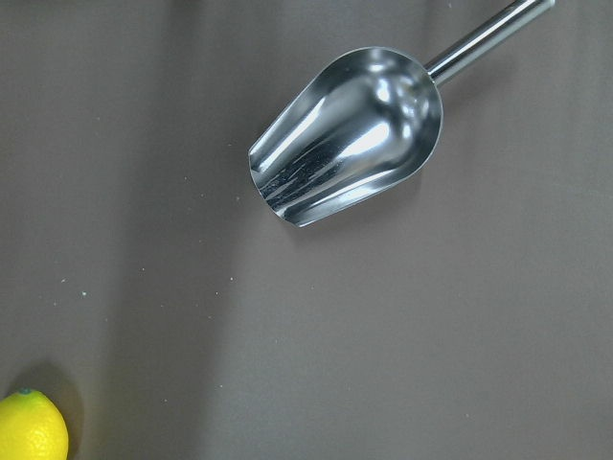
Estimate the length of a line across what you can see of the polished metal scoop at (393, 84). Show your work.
Real size ≈ 8.2 cm
Edge pixels: (357, 48), (439, 131)
Apparent size = √((439 - 357)² + (131 - 48)²) = 117 px
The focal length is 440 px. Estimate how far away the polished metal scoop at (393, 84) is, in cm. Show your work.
Distance from the camera = focal length · real size / apparent size = 440 · 8.2 / 117 = 30.8 cm
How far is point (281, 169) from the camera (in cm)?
33.3
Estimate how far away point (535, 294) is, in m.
0.354
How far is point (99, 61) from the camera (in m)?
0.348
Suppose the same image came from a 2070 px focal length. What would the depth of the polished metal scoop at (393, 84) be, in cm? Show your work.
Distance from the camera = focal length · real size / apparent size = 2070 · 8.2 / 117 = 145.1 cm
